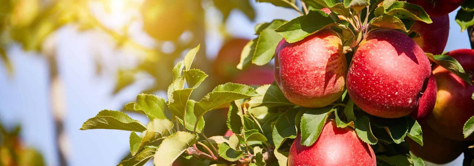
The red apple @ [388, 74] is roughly 8 centimeters across.
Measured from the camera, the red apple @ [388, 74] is 51 centimeters away.
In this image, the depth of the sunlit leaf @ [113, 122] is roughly 52 centimeters.
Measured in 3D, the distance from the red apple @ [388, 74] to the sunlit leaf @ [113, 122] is 25 centimeters.
